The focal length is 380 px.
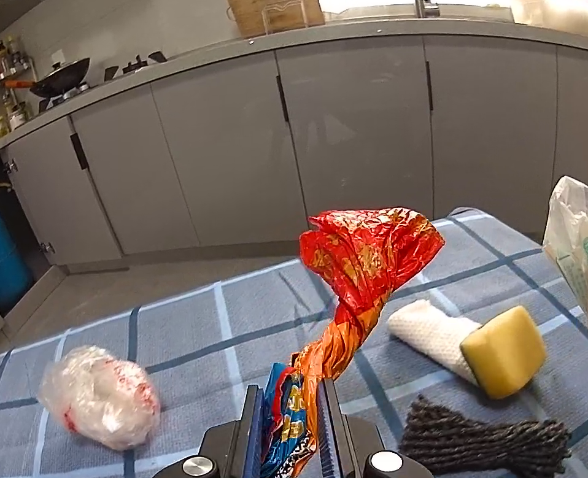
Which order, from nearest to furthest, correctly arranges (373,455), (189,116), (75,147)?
(373,455)
(189,116)
(75,147)

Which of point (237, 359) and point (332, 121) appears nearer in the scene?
point (237, 359)

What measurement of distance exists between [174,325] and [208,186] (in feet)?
3.21

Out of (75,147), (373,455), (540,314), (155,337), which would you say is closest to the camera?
(373,455)

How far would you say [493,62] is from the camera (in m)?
0.92

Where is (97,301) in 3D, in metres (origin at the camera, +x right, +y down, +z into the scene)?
(-0.828, 0.241, 1.433)

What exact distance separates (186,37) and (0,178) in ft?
3.62

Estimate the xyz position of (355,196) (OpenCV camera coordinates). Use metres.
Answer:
(0.202, -0.142, 1.236)

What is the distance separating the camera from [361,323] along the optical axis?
140 millimetres

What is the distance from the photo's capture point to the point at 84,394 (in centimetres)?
24.2

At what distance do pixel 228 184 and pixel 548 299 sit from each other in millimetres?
1110

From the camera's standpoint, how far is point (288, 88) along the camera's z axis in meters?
1.09

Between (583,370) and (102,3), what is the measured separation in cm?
219.5

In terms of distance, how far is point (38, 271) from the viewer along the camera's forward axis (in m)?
1.62

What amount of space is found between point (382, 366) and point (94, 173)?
4.635 feet

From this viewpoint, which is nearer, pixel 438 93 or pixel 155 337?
pixel 155 337

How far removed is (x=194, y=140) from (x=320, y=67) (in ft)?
1.56

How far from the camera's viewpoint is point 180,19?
4.960 feet

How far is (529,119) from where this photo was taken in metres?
0.97

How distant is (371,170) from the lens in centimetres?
118.1

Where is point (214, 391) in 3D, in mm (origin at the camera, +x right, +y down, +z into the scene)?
(-68, 128, 298)

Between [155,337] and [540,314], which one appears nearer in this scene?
[540,314]

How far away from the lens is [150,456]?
24.9cm
